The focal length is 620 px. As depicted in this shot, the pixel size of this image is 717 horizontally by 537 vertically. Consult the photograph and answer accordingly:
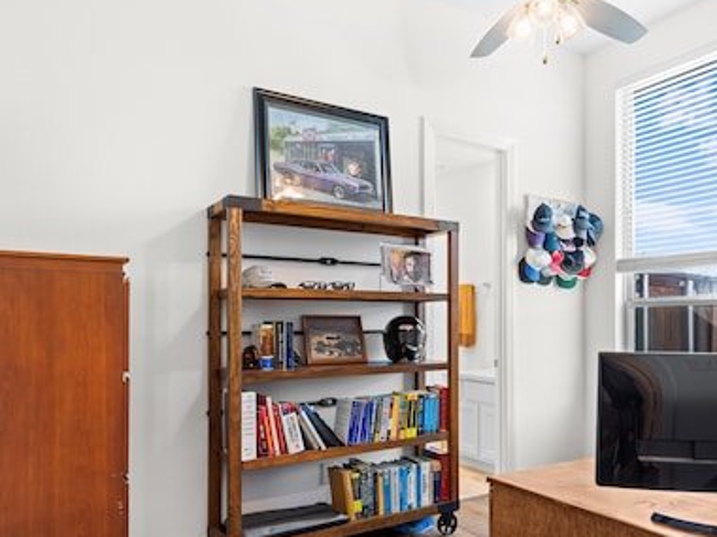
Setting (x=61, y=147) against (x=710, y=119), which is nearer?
(x=61, y=147)

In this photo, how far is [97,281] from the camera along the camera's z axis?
2169 millimetres

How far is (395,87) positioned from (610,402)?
2926 millimetres

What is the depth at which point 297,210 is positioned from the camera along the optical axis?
3077 mm

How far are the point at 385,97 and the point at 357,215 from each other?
1033mm

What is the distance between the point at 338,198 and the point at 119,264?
1.57 m

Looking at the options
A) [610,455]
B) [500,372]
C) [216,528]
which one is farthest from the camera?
[500,372]

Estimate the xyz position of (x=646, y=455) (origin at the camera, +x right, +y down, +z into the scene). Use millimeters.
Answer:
(651, 423, 1296)

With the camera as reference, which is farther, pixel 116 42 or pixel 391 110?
pixel 391 110

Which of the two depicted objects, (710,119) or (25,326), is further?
(710,119)

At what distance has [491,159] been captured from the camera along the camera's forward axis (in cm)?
475

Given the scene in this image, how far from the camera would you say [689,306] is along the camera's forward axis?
3921 millimetres

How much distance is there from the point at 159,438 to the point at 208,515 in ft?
1.51

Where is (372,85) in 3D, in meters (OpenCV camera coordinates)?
(0.10, -1.08, 3.83)

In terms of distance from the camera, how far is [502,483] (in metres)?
1.67

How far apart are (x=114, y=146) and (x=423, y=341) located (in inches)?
71.6

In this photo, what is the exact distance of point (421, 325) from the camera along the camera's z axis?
3.52 meters

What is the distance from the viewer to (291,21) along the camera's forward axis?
362cm

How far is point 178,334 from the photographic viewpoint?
125 inches

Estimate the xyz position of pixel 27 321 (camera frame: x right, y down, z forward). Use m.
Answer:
(-1.00, 0.17, 2.08)

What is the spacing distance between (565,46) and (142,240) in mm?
3341

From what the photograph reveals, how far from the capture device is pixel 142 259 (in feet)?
10.3

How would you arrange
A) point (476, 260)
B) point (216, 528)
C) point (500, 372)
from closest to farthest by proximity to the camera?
point (216, 528), point (500, 372), point (476, 260)
